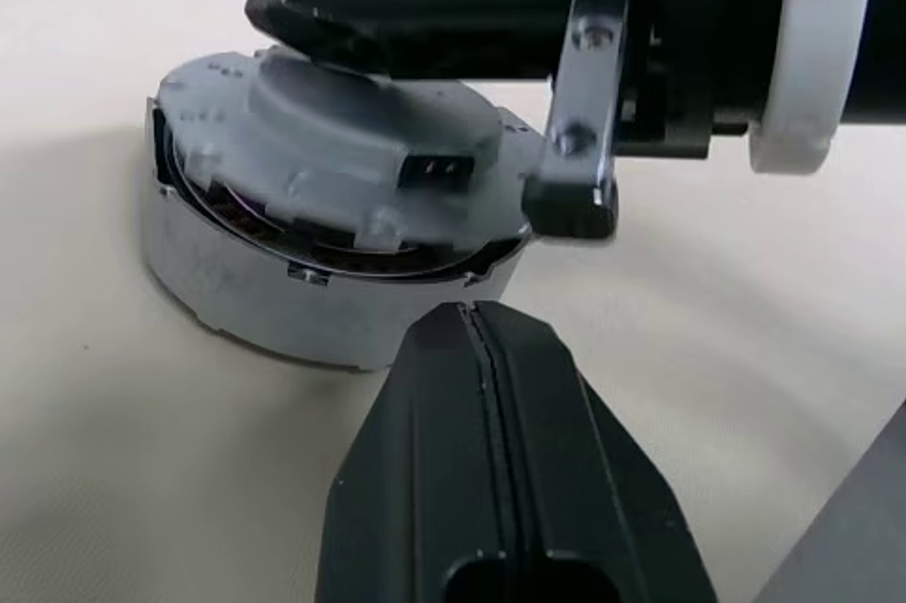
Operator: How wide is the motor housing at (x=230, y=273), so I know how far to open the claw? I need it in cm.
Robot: 7.7 cm
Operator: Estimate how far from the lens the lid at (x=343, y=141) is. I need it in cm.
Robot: 14.7 cm
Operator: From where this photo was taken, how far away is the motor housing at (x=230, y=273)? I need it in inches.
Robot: 5.8 in
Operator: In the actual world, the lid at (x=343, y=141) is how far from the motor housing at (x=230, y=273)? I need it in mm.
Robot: 34 mm
